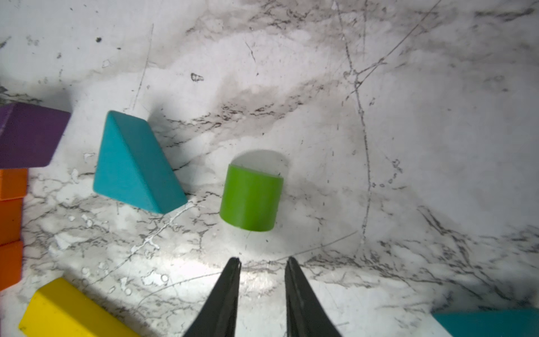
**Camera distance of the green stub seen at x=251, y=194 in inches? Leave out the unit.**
4.0

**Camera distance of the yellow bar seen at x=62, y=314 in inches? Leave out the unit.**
4.7

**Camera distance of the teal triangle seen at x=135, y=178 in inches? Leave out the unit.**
3.8

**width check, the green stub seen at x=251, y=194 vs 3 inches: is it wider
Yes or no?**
No.

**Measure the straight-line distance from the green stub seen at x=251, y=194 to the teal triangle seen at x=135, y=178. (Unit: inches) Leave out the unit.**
2.3

